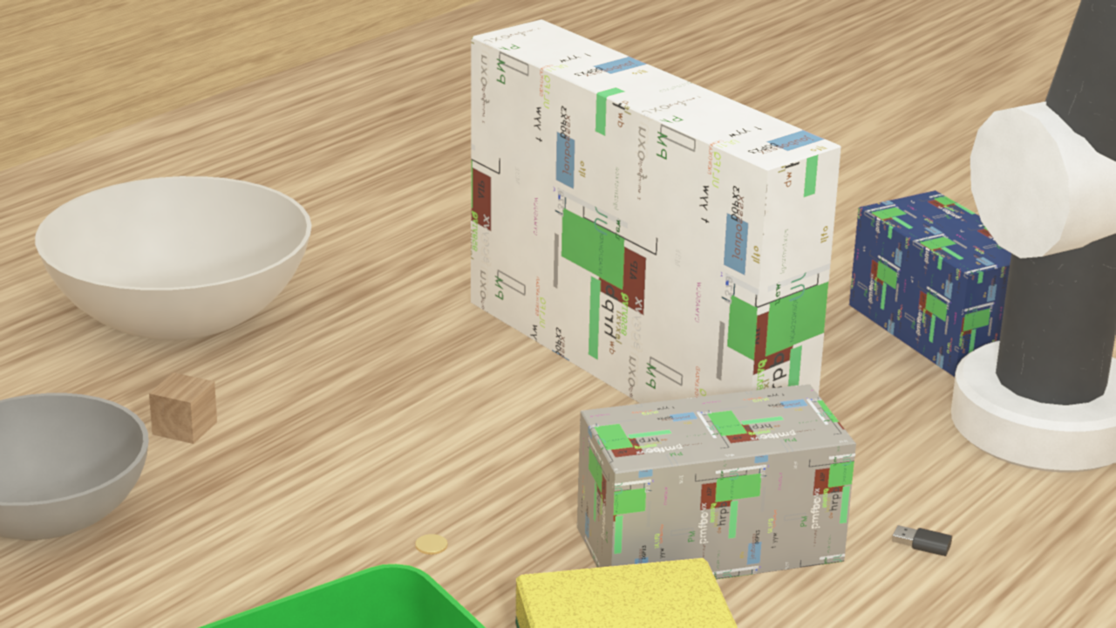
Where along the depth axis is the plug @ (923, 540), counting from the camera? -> 115.0 centimeters
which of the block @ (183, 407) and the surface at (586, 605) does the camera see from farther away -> the block @ (183, 407)
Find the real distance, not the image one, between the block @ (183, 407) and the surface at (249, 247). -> 22.9 centimeters
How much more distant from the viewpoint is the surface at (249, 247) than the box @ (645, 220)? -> 19.6 centimeters
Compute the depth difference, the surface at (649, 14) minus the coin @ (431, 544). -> 83.8 centimeters
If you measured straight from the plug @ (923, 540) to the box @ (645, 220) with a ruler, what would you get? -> 25.7 centimeters
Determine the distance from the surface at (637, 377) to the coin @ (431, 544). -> 21.0 centimeters
